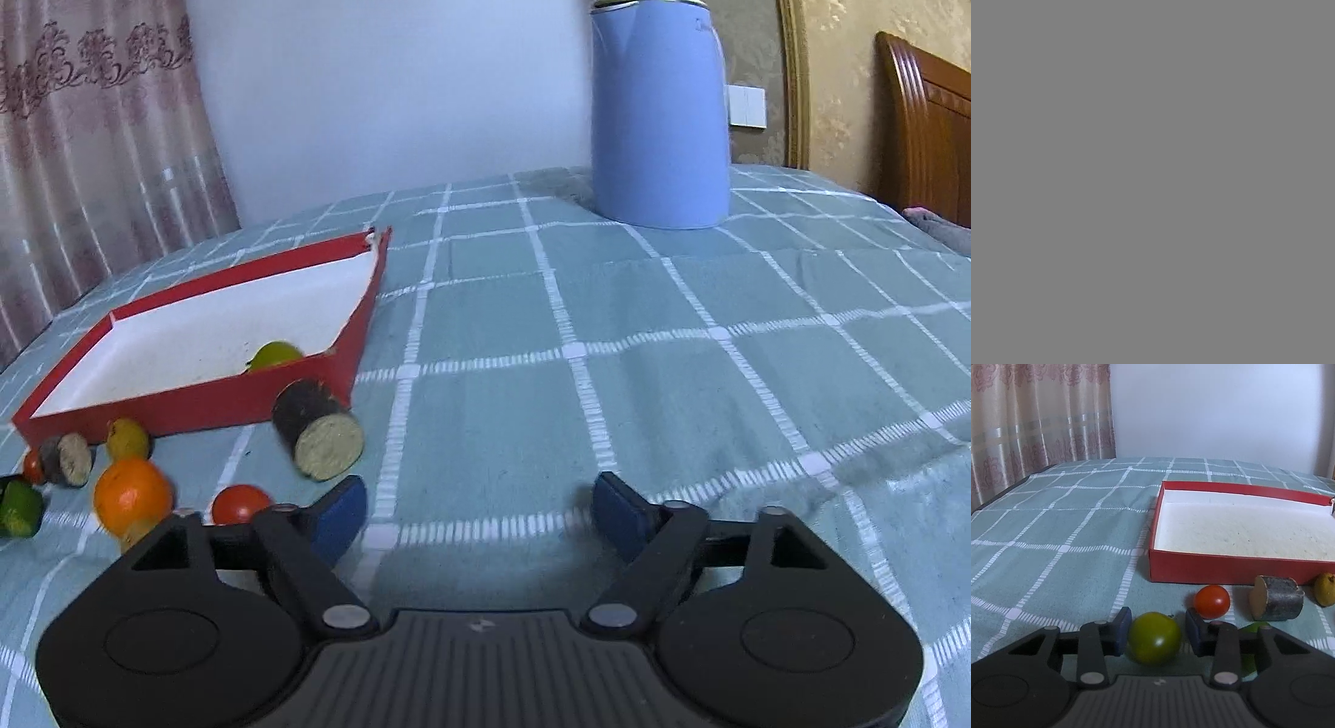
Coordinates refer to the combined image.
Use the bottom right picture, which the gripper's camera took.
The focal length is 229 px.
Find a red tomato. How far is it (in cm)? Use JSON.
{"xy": [1212, 602], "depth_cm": 16.0}
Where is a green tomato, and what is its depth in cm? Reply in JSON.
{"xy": [1154, 638], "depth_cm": 12.2}
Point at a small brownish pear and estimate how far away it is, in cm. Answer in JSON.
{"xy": [1326, 589], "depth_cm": 15.9}
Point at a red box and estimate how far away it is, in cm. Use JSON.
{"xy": [1227, 572], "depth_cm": 18.2}
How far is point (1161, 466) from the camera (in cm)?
52.3
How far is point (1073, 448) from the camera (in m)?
1.033
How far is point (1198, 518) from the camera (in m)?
0.293
